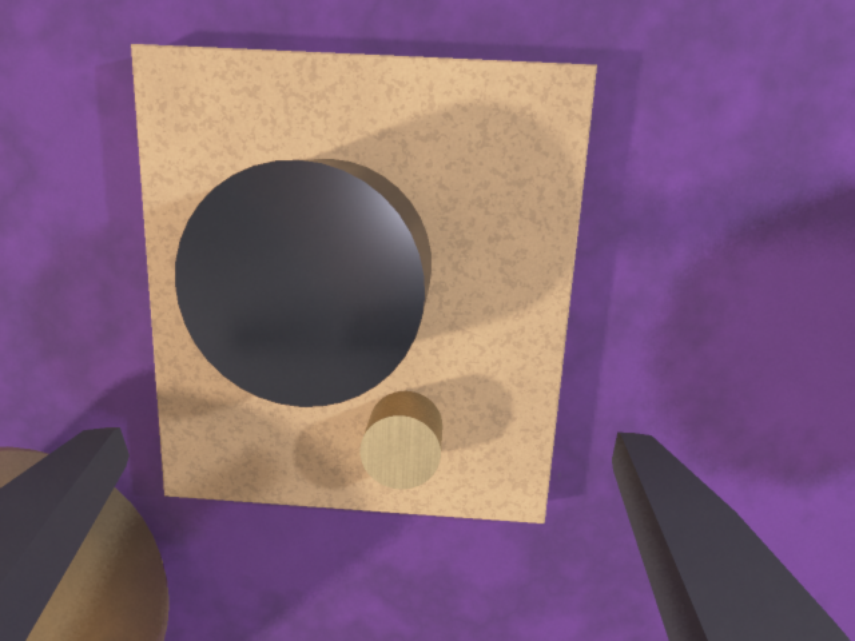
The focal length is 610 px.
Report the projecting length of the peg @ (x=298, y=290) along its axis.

About 30 millimetres

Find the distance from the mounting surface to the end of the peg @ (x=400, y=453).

About 15 millimetres

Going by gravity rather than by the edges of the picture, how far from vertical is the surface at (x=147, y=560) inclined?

About 0 deg

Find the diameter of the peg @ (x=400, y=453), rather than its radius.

About 19 millimetres

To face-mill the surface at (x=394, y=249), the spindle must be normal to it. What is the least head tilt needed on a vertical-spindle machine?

About 0 deg

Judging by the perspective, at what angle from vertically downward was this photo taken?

About 16 deg

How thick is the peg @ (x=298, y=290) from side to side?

About 49 millimetres

